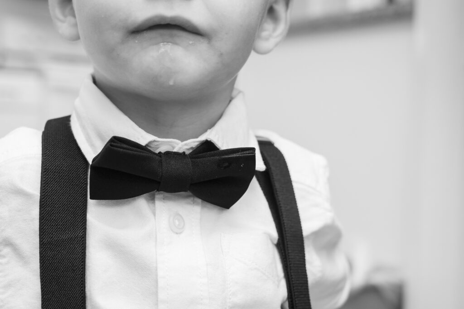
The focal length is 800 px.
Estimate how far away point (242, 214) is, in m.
0.478
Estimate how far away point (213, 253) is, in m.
0.455
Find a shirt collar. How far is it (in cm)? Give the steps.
Position in the image: (115, 123)
Edge pixels: (71, 118), (254, 137)
Size in pixels = √((254 − 71)² + (137 − 118)²) = 184 px
True size ≈ 10.8 cm
Depth = focal length × true size ÷ size in pixels = 800 × 10.8 ÷ 184 = 47.0 cm
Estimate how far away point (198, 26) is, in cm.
43.3
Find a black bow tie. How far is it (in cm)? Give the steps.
Position in the image: (171, 172)
Edge pixels: (91, 170), (253, 174)
Size in pixels = √((253 − 91)² + (174 − 170)²) = 162 px
True size ≈ 9.0 cm
Depth = focal length × true size ÷ size in pixels = 800 × 9.0 ÷ 162 = 44.4 cm
